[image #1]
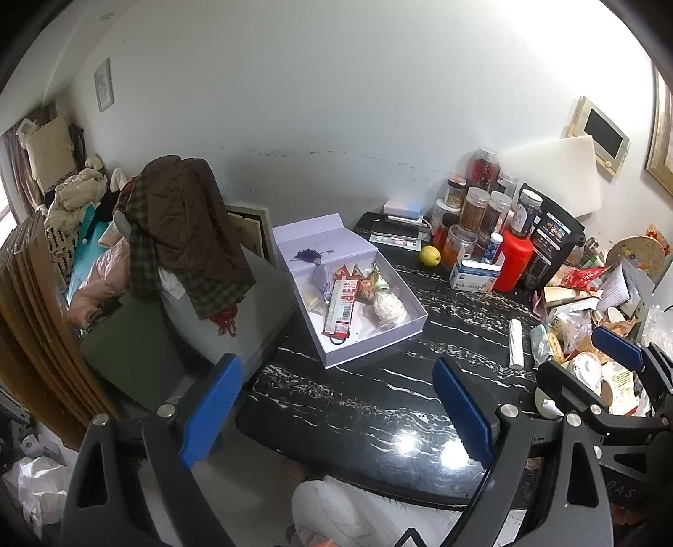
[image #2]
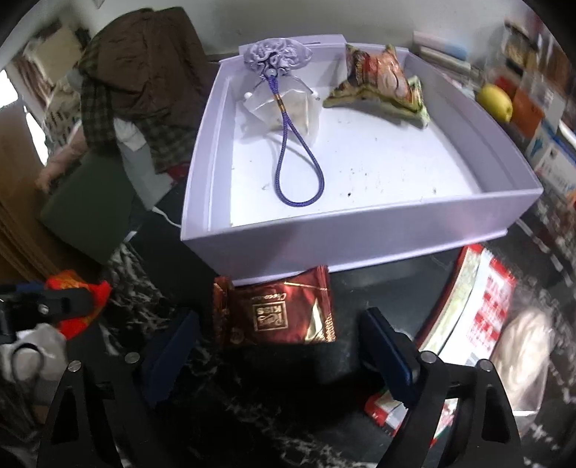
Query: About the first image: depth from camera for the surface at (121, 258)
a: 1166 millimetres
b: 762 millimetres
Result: b
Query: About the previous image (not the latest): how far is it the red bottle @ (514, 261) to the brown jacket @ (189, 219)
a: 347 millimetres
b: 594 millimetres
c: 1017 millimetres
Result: c
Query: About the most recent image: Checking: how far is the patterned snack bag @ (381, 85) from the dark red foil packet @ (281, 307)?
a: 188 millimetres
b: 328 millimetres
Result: a
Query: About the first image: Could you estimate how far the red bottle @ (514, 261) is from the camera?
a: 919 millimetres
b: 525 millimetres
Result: b
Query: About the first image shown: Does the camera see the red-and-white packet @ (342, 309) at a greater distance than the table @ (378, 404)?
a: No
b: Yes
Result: b
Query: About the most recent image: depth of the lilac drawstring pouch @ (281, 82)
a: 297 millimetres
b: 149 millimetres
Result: b
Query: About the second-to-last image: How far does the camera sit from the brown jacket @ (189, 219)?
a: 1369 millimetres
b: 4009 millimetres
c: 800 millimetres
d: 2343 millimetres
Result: c
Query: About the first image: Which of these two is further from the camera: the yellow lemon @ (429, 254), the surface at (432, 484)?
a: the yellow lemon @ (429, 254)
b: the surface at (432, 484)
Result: a
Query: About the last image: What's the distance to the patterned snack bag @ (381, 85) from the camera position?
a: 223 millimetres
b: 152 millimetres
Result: b
